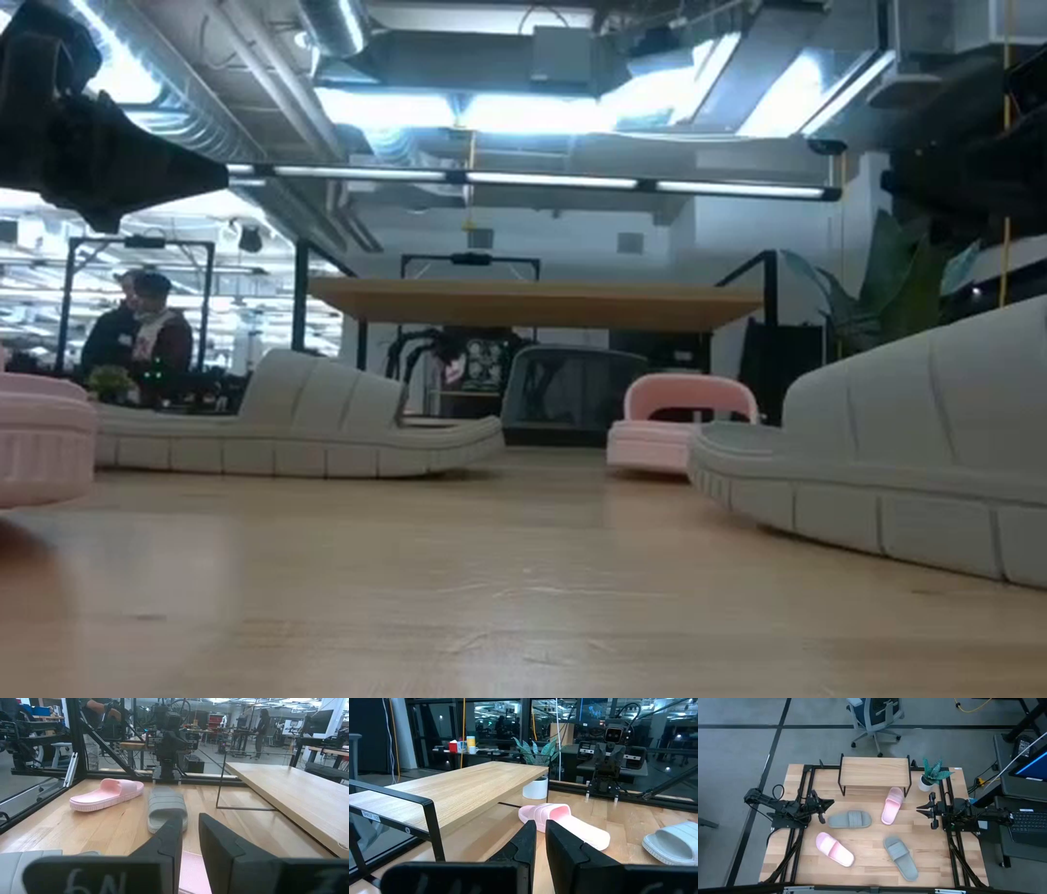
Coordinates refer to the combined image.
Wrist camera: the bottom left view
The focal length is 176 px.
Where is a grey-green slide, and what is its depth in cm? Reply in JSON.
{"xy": [167, 807], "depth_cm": 42.9}
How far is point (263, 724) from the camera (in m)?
4.507
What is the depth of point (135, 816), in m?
0.477
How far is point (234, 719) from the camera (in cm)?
467.2
